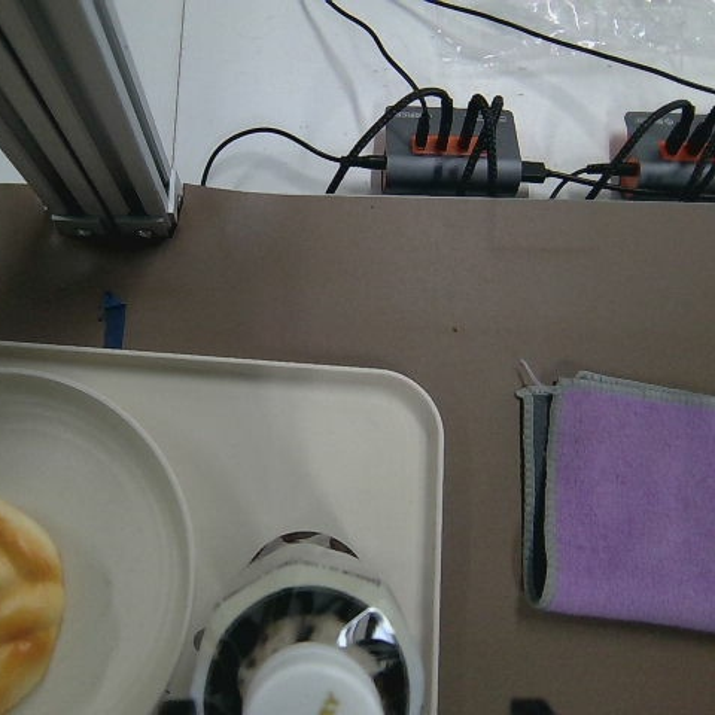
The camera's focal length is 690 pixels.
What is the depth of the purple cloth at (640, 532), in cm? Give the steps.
Physical size ≈ 11.7 cm
Endpoints: (640, 383), (640, 621)
Size in pixels = 621 − 383 = 238 px
Distance = focal length × physical size / size in pixels = 690 × 11.7 / 238 = 33.9 cm
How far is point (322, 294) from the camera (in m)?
0.380
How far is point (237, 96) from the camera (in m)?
0.525
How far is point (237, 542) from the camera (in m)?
0.348
